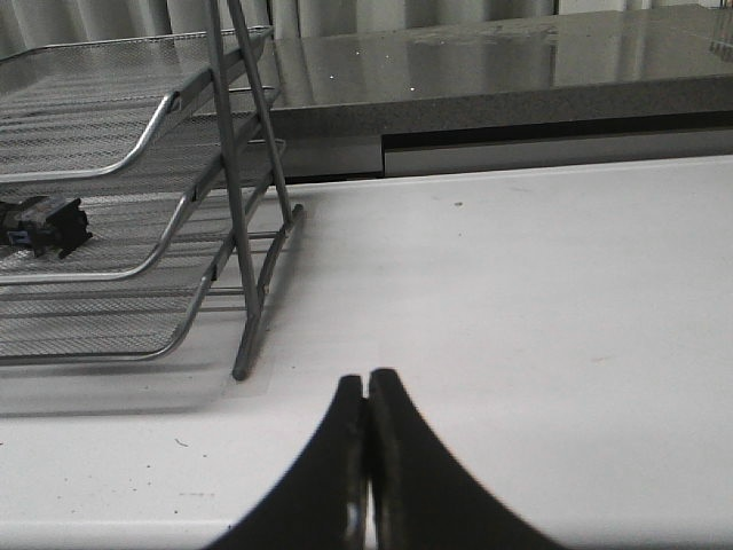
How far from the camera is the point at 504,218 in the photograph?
57.4 cm

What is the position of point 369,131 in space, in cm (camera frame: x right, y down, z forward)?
(0.8, -15.2, 65.6)

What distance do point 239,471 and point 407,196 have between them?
1.271 feet

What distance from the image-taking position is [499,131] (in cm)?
67.3

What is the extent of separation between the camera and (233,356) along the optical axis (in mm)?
416

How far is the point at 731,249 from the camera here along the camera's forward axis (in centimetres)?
48.8

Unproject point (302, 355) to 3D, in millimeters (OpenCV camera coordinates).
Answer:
(-44, 68, 411)

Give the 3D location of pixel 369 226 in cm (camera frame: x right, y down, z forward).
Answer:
(0.7, -3.7, 58.5)

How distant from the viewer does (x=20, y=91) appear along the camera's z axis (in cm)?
54.7

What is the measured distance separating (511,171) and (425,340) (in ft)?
1.105

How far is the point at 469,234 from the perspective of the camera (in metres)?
0.549

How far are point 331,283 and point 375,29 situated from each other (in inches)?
35.91

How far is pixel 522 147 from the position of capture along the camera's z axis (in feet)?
2.182

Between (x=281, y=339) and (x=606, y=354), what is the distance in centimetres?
23.1

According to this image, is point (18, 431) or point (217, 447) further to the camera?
point (18, 431)

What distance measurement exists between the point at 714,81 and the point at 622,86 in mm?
95

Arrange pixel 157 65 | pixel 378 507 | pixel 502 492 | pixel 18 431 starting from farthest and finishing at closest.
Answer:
1. pixel 157 65
2. pixel 18 431
3. pixel 502 492
4. pixel 378 507

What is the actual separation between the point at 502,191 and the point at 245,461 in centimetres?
41.9

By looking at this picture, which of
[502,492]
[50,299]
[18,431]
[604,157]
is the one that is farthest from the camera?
[604,157]

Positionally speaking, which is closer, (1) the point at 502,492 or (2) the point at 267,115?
(1) the point at 502,492

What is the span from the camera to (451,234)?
1.811ft

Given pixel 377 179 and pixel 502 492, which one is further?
pixel 377 179

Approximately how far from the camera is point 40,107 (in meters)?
0.487
